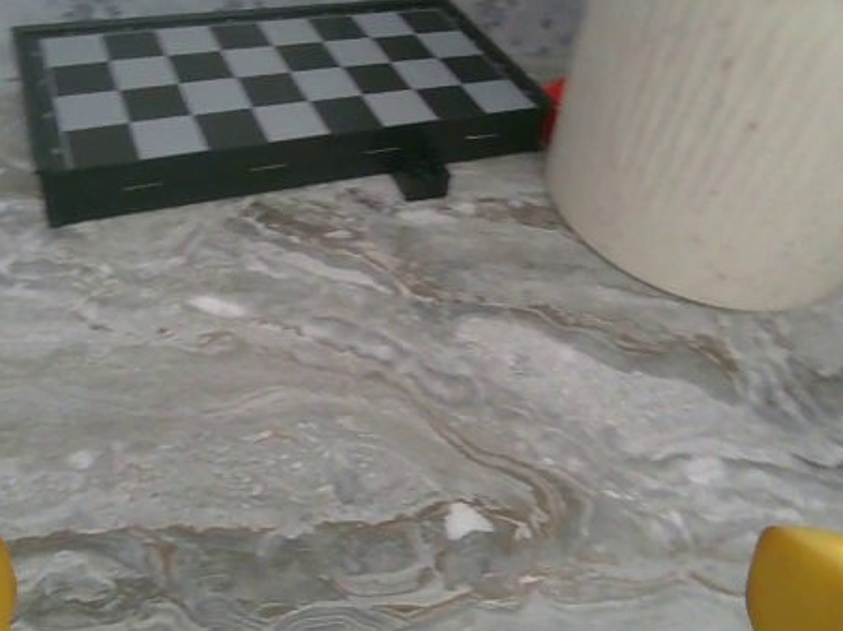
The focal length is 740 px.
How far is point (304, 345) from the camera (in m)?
0.402
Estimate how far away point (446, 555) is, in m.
0.326
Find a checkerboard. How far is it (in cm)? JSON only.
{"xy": [122, 94], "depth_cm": 48.0}
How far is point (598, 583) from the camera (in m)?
0.323
